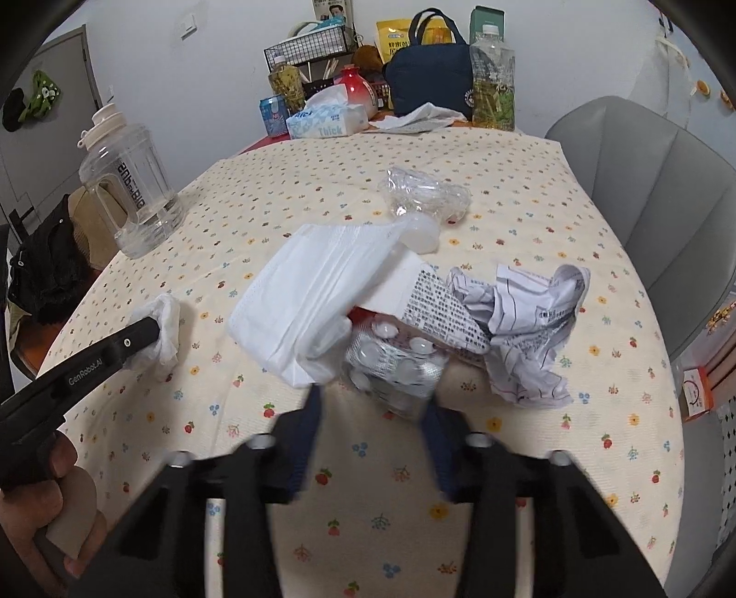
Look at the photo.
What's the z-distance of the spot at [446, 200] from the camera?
About 19.3 cm.
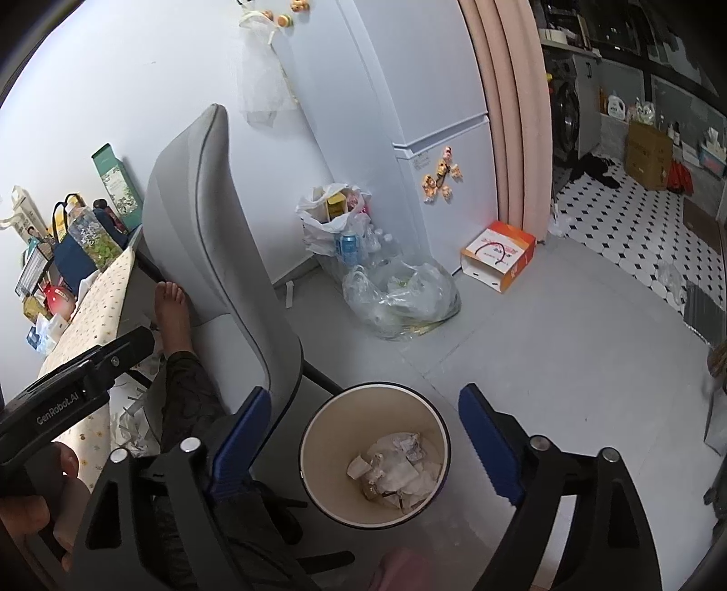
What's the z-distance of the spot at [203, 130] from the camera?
About 28.4 cm.
